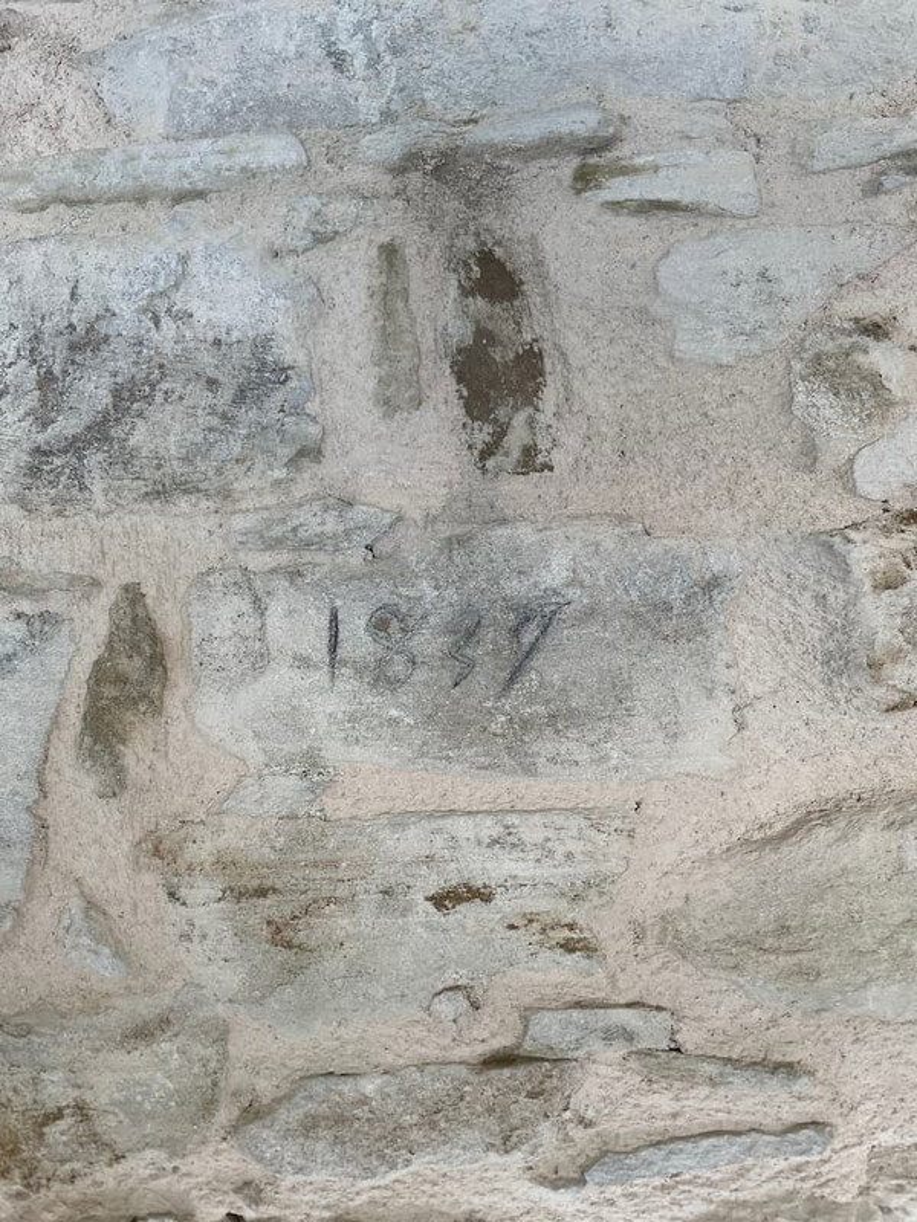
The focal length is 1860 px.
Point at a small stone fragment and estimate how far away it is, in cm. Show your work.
Pixel: (708, 1155)
Edges: (586, 1173), (827, 1137)
Size in the image = √((827 - 586)² + (1173 - 1137)²) = 244 px
True size ≈ 20.3 cm
Distance from the camera = focal length × true size / size in the image = 1860 × 20.3 / 244 = 154.7 cm
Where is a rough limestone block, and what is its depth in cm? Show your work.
Pixel: (474, 656)
Edges: (194, 665), (726, 651)
Size in the image = √((726 - 194)² + (665 - 651)²) = 532 px
True size ≈ 45.4 cm
Distance from the camera = focal length × true size / size in the image = 1860 × 45.4 / 532 = 158.7 cm
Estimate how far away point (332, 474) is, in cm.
161.5
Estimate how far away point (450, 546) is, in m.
1.60
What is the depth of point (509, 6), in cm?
161.0
